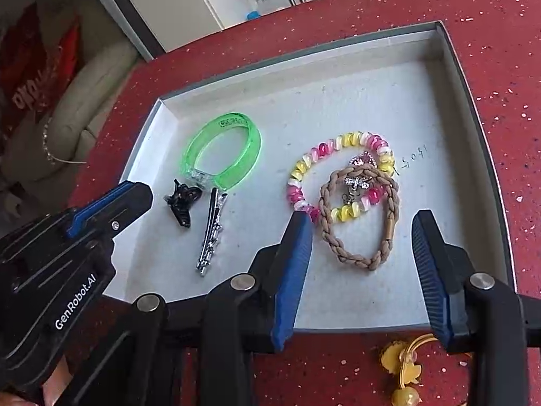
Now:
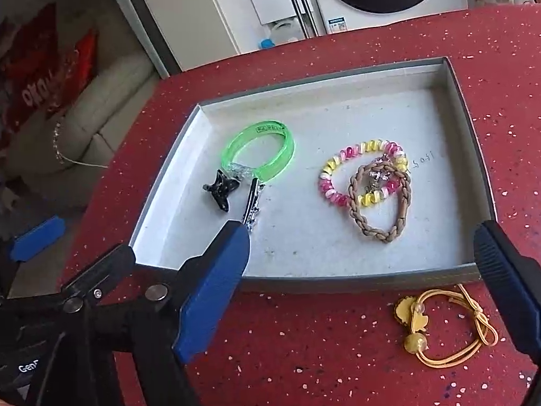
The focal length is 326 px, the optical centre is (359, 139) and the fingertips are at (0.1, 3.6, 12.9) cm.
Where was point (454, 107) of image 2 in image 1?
[452, 83]
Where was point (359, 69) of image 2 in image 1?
[338, 41]
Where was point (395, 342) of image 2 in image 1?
[381, 392]
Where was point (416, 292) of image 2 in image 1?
[406, 335]
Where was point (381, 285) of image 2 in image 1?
[363, 325]
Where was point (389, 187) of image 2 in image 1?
[371, 197]
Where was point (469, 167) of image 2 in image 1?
[474, 165]
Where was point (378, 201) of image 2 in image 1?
[358, 214]
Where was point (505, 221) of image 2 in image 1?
[521, 237]
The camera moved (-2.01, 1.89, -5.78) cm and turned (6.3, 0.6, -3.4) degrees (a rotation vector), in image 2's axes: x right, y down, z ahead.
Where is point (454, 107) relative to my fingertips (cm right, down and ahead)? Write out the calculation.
Match in image 1: (452, 83)
Lens distortion: small
With the camera's turn undone = (452, 83) rotated by (-6.3, -0.6, 3.4) degrees = (449, 125)
Disparity in y = 125 - 107 = 18 px
Pixels from centre = 125 - 139 = -14 px
Depth = (focal length * move down - pixels from centre * move ahead) / disparity = (326 * 1.89 - (-14) * (-5.78)) / 18 = (616.14 - 80.92) / 18 = 535.22 / 18 = 29.7 cm
Right of the camera ~ 8.9 cm
Down from the camera ~ -3.0 cm
From the fingertips = (right, down, depth) - fingertips = (8.9, -3.0, 29.7) - (0.1, 3.6, 12.9) = (8.8, -6.6, 16.8) cm
Between the fingers? no
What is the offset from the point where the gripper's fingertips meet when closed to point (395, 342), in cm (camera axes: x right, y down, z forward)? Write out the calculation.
Match in image 1: (381, 392)
Lens distortion: too large to triangulate
Depth by eye ~ 17.2 cm
Right of the camera ~ 2.2 cm
Down from the camera ~ 12.5 cm
From the fingertips = (right, down, depth) - fingertips = (2.2, 12.5, 17.2) - (0.1, 3.6, 12.9) = (2.1, 8.9, 4.3) cm
Between the fingers? no
